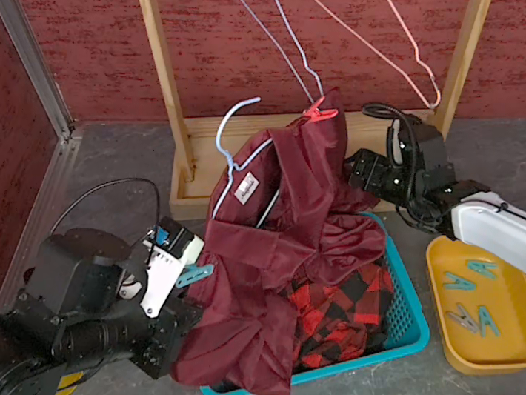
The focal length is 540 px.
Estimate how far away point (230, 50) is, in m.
1.110
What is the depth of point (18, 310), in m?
0.436
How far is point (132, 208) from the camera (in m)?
1.101
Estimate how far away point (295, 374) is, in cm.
76.8
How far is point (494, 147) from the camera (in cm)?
120.0
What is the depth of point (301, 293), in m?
0.860
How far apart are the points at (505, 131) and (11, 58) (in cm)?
106.4
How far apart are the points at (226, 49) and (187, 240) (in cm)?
65.2
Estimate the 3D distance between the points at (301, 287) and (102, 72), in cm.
66.0
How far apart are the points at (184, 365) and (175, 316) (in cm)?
16.8
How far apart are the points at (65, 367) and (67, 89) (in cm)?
90.2
